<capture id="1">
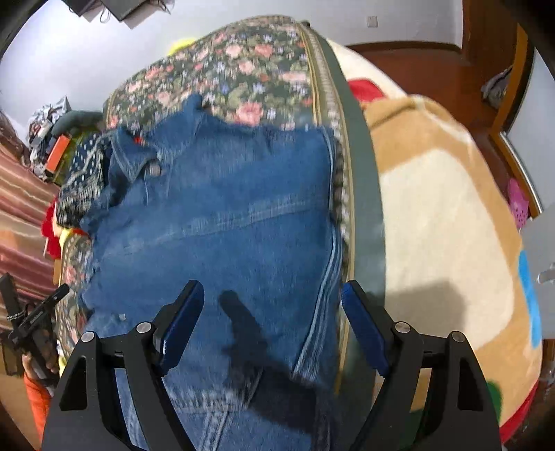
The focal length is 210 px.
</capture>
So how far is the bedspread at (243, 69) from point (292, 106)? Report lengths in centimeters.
I'd say 22.9cm.
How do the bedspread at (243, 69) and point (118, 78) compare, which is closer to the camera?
The nearer one is the bedspread at (243, 69).
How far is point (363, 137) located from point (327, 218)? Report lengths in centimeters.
10.9cm
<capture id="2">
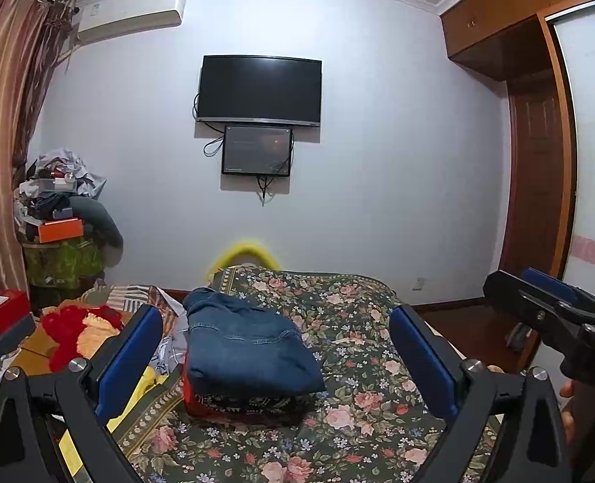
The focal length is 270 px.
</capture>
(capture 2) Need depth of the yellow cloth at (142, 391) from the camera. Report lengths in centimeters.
Approximately 40.5cm.
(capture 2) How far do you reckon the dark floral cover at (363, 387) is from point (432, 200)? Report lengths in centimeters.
165.3cm
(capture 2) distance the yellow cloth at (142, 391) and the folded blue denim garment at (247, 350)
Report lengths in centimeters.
Around 23.3cm, point to point.
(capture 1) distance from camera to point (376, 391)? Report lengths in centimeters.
10.5cm, roughly.
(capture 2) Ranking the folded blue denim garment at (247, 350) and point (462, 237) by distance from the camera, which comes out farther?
The more distant is point (462, 237).
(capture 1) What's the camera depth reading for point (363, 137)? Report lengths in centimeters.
About 19.7cm from the camera.
